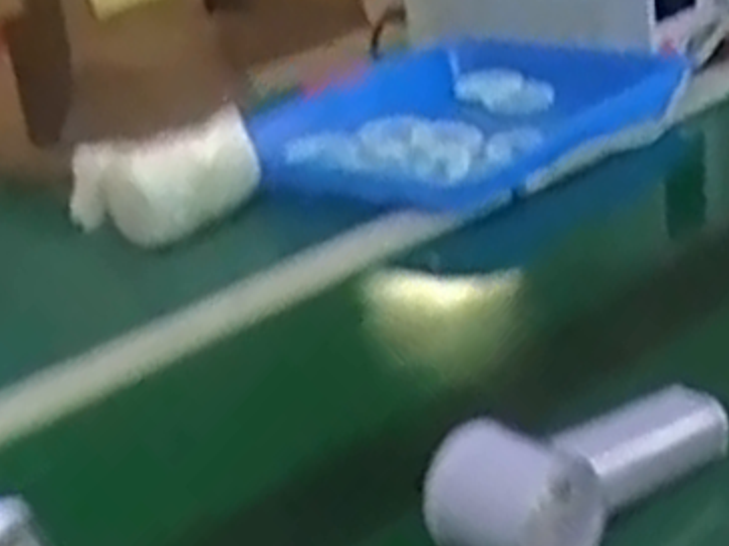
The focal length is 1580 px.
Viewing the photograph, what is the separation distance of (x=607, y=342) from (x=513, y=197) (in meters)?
0.272

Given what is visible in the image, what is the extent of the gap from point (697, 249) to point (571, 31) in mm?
236

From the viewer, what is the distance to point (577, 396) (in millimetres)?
1288

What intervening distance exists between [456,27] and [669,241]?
273 millimetres

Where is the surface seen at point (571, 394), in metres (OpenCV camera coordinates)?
(0.169, 0.099, 1.288)

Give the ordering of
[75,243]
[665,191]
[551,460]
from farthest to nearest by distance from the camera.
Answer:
[665,191] → [75,243] → [551,460]

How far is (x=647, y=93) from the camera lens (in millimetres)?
1279

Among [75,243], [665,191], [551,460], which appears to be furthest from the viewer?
[665,191]

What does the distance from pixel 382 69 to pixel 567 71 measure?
0.793ft

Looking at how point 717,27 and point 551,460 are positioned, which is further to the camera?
point 717,27

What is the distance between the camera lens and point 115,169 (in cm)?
111.9

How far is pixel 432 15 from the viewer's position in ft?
4.766

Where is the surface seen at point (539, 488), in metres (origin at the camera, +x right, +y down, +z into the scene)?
(0.072, 0.089, 0.649)

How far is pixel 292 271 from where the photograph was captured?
111.0 cm

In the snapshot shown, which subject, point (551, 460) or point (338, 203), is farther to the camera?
point (338, 203)

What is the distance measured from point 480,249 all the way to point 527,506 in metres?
0.524

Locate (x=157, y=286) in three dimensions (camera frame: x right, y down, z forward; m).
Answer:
(-0.141, 0.010, 1.105)

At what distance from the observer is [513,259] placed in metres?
1.179

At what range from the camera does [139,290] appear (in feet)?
3.618

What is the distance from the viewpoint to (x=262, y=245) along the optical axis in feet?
3.670

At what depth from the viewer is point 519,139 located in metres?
1.177

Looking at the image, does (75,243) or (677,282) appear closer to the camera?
(75,243)
